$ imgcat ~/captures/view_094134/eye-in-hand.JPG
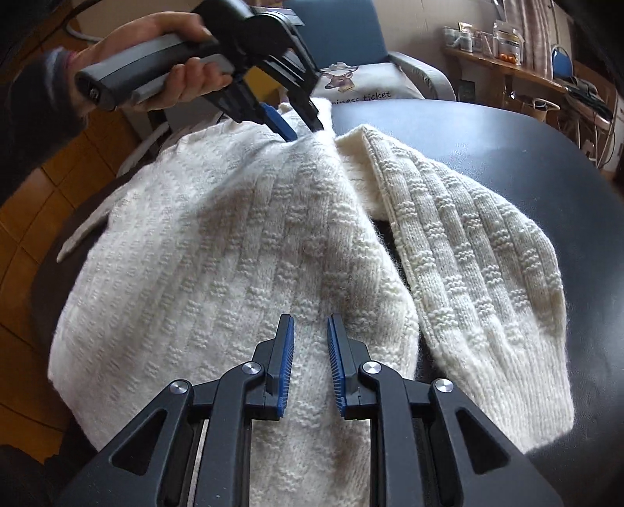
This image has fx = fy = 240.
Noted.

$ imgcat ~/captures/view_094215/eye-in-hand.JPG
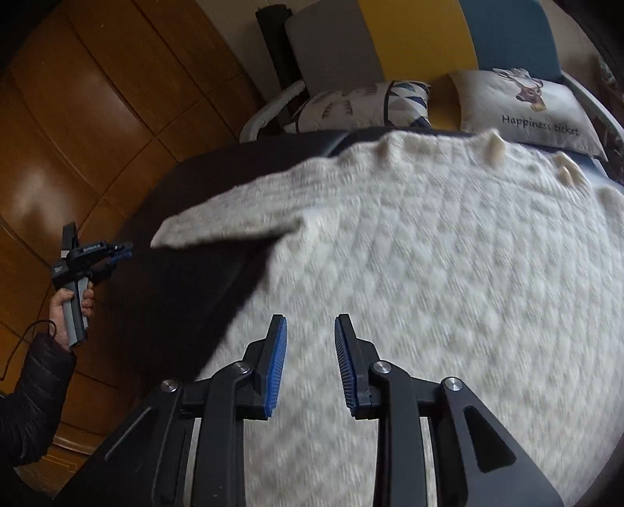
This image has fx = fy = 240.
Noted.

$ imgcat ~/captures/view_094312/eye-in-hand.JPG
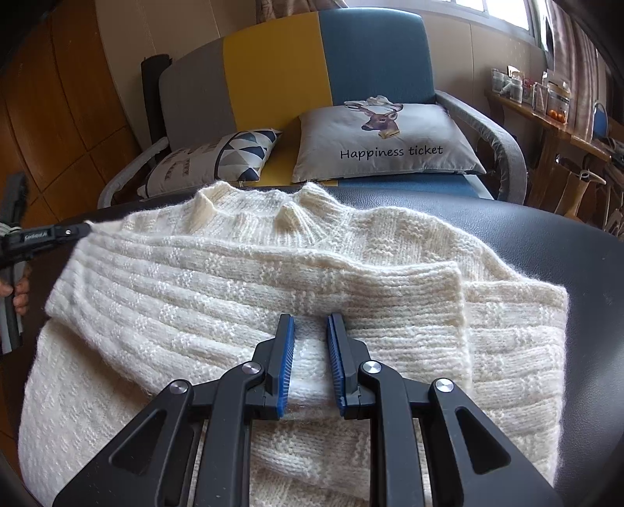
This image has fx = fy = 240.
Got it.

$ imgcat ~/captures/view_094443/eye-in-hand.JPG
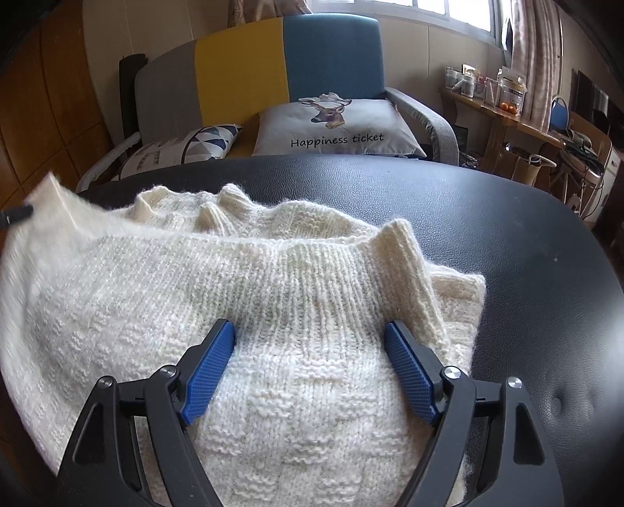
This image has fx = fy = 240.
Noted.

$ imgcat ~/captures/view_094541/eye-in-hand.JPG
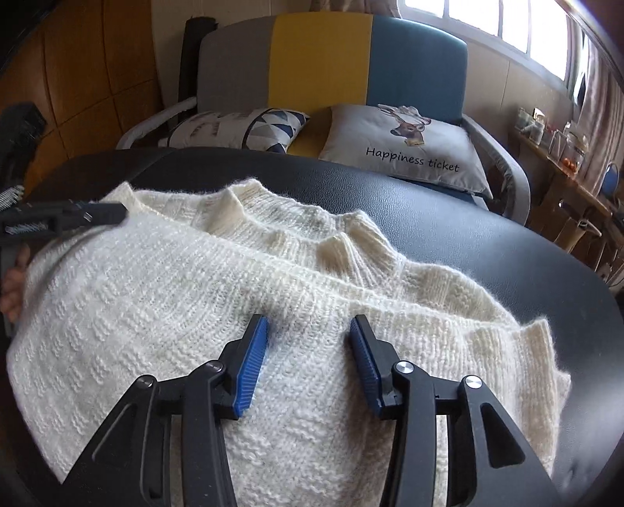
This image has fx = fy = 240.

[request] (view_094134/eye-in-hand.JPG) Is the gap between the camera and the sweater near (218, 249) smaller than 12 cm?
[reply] No
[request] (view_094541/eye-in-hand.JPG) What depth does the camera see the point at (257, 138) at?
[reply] 63.3 cm
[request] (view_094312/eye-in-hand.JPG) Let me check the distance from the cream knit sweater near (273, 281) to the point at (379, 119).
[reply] 63.2 cm
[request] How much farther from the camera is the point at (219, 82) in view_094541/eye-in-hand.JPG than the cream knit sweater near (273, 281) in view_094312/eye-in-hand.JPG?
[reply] 64.6 cm
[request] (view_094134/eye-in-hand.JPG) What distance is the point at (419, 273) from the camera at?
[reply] 13.8 cm
